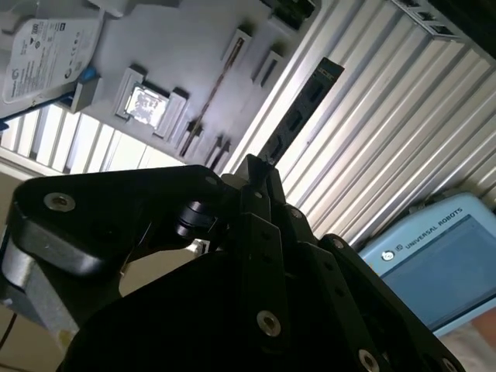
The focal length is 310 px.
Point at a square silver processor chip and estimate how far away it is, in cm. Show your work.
Pixel: (147, 105)
Endpoints: (129, 98), (162, 114)
Span in the image = sqrt((162 - 129)^2 + (114 - 98)^2) = 37 px
Real span: about 3.6 cm
Distance from the camera = focal length * real span / span in the image = 310 * 3.6 / 37 = 30.2 cm
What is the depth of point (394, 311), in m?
0.090
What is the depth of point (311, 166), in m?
0.368
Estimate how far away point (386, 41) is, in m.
0.300
